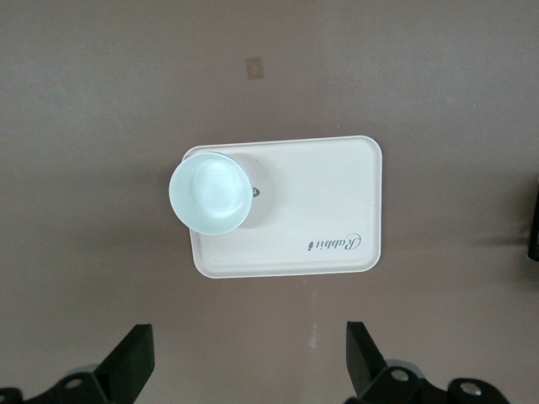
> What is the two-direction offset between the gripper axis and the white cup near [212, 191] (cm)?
8.2 centimetres to the left; 5.4 centimetres up
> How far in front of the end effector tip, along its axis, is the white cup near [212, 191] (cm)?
34.3 centimetres
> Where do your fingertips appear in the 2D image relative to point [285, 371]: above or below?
above
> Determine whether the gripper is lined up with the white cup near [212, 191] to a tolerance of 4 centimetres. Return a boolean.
false
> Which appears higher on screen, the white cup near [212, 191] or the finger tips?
the white cup near [212, 191]
